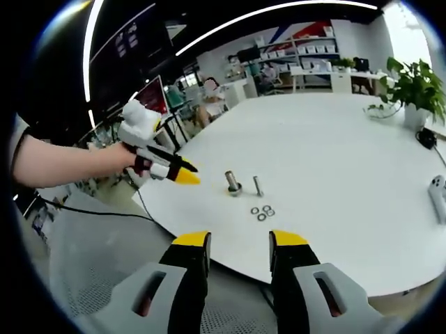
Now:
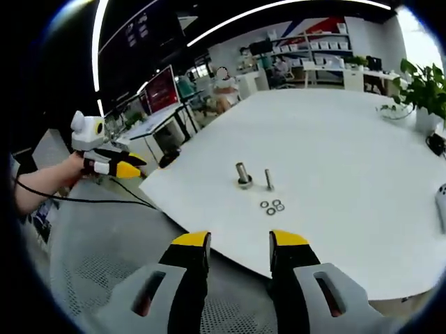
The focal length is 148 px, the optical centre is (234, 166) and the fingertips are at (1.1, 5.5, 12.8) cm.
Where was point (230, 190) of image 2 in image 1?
[220, 198]
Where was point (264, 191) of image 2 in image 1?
[254, 197]
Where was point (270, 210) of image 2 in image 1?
[260, 215]
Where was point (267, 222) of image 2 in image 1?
[259, 227]
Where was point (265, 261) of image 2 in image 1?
[261, 266]
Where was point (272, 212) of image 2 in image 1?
[263, 218]
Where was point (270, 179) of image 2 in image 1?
[259, 186]
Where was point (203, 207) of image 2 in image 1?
[195, 216]
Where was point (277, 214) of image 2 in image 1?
[267, 220]
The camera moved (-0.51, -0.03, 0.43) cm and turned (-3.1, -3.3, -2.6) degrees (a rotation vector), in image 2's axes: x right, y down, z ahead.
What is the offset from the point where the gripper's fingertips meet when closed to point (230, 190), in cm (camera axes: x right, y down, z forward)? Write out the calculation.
Same point in image 1: (220, 198)
Lens distortion: small
With the camera's turn undone = (220, 198) rotated by (3.1, 3.3, 2.6) degrees = (227, 189)
Disparity in x = 227 - 230 = -3 px, too small to triangulate
Depth ~ 37.4 cm
Right of the camera = (x - centre x) * depth / focal length = (230 - 234) * 37.4 / 148 = -1.0 cm
Down from the camera = (y - centre y) * depth / focal length = (190 - 166) * 37.4 / 148 = 6.1 cm
From the fingertips = (right, down, depth) - fingertips = (-1.0, 6.1, 37.4) - (1.1, 5.5, 12.8) = (-2.1, 0.6, 24.6) cm
Between the fingers? no
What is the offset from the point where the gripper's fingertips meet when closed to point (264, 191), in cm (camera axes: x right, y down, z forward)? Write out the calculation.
Same point in image 1: (254, 197)
Lens distortion: small
With the camera's turn undone = (254, 197) rotated by (3.1, 3.3, 2.6) degrees = (261, 190)
Disparity in x = 261 - 264 = -3 px, too small to triangulate
Depth ~ 33.7 cm
Right of the camera ~ 7.1 cm
Down from the camera ~ 5.7 cm
From the fingertips = (right, down, depth) - fingertips = (7.1, 5.7, 33.7) - (1.1, 5.5, 12.8) = (6.0, 0.2, 20.9) cm
Between the fingers? no
